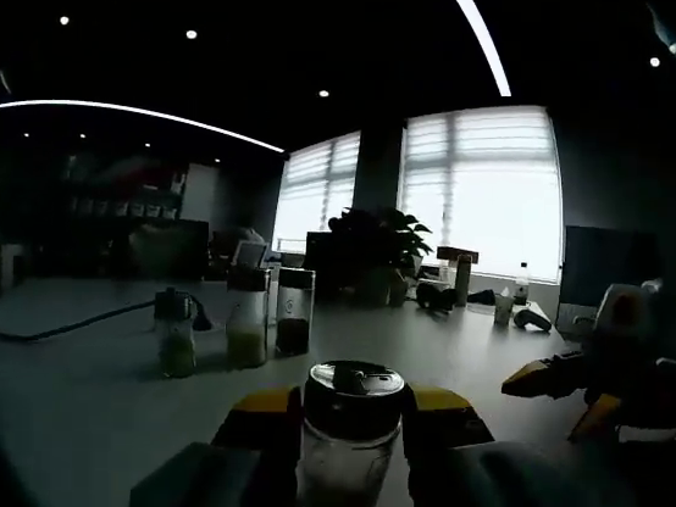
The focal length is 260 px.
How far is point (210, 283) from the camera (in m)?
0.88
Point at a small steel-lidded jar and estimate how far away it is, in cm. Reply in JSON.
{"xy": [354, 397], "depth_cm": 8.9}
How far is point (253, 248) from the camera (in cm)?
245.9
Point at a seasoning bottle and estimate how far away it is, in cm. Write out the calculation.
Location: (294, 282)
Edge pixels: (277, 311), (311, 313)
Apparent size = √((311 - 277)² + (313 - 311)²) = 34 px
True size ≈ 4.9 cm
Depth = focal length × true size / apparent size = 260 × 4.9 / 34 = 37.5 cm
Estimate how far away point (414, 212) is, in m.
2.61
